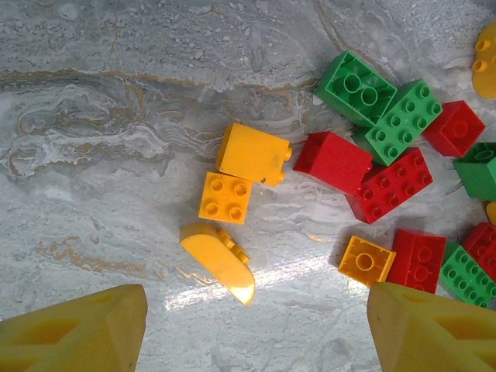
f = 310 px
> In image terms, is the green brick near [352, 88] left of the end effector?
no
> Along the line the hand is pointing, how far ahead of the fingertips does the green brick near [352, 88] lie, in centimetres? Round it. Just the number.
16
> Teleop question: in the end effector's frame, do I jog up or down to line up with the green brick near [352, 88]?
up
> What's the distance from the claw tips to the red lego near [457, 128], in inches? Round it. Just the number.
9
